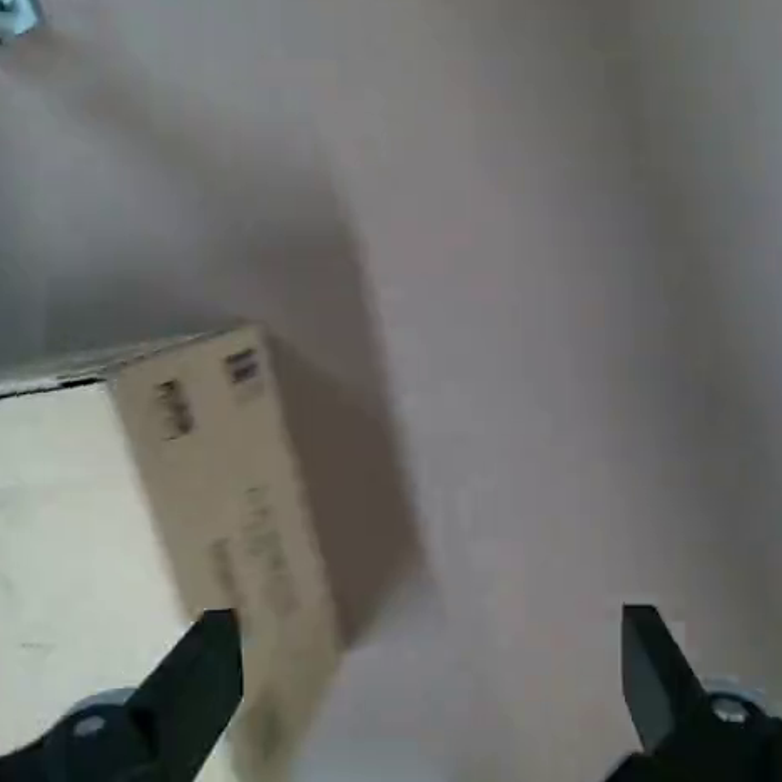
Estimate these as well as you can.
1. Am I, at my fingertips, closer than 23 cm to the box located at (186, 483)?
no
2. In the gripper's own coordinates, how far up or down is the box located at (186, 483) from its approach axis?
down: 4.6 cm
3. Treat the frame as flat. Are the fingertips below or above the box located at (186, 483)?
below
